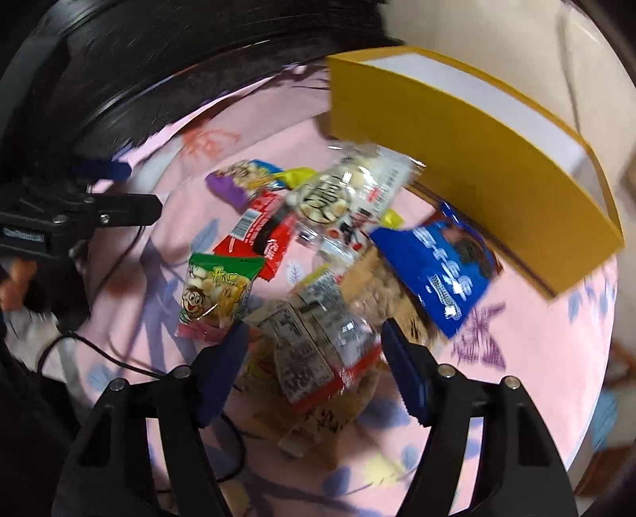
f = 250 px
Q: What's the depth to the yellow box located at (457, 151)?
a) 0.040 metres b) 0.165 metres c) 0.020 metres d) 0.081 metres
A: b) 0.165 metres
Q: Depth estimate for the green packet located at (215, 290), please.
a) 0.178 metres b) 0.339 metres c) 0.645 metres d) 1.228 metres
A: a) 0.178 metres
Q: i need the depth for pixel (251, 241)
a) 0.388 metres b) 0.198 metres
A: b) 0.198 metres
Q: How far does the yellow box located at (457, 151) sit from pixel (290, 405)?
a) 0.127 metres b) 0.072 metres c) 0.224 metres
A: c) 0.224 metres
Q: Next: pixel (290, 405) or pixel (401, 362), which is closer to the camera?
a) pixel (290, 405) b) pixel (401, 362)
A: b) pixel (401, 362)
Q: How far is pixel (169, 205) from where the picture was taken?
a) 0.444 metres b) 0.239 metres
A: b) 0.239 metres
